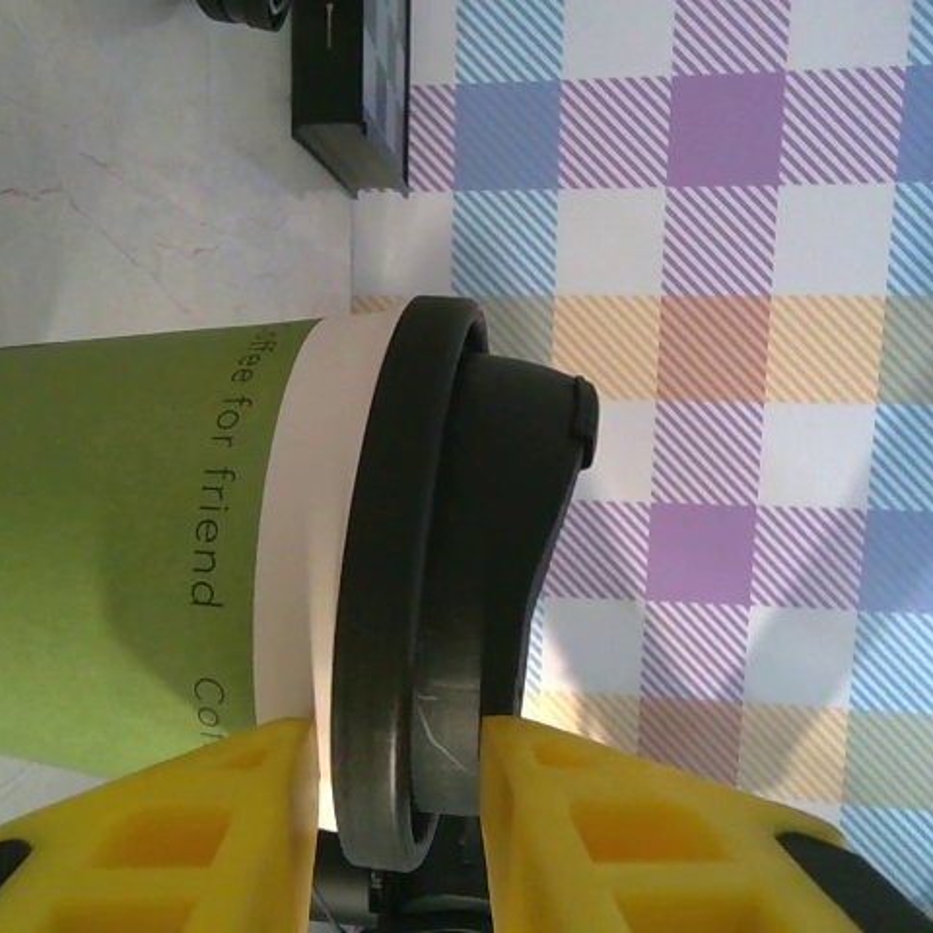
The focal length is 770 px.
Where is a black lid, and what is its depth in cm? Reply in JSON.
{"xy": [477, 438], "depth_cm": 9.8}
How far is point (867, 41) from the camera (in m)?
0.59
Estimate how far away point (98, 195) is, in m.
0.23
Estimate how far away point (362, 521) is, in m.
0.09
